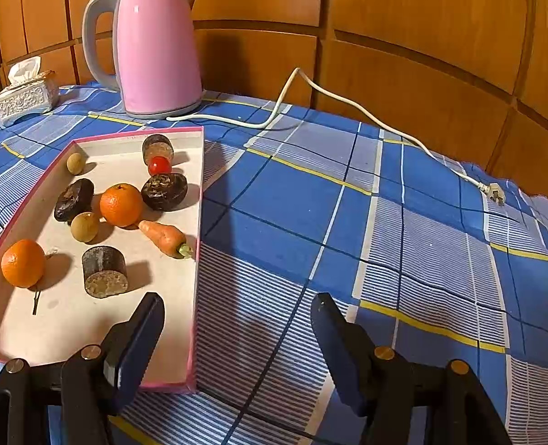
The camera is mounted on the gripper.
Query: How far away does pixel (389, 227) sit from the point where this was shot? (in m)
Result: 0.281 meters
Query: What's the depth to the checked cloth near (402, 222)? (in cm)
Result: 29.0 centimeters
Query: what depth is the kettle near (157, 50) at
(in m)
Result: 0.344 meters
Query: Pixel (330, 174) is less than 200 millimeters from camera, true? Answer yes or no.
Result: No
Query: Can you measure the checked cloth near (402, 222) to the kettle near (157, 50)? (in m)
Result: 0.417 meters
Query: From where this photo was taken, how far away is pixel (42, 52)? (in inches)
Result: 24.4 inches
